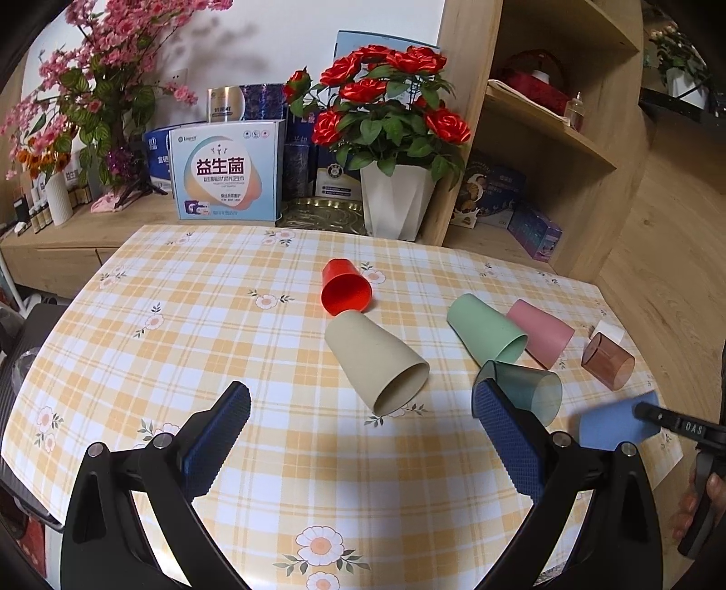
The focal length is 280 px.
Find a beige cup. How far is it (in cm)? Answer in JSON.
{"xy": [384, 371], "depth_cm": 23.7}
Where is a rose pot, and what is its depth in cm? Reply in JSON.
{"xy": [394, 201], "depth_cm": 51.6}
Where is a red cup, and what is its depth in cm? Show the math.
Position in the image: (346, 289)
Endpoints: (322, 287), (371, 287)
Span in the image = 371 - 322 = 49 px
Physical span: about 6.2 cm
Depth = focal length * physical span / span in the image = 280 * 6.2 / 49 = 35.4 cm
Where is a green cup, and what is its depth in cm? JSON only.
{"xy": [490, 336], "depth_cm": 30.4}
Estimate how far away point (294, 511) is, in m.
0.183
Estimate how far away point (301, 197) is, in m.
0.727
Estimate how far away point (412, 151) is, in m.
0.396
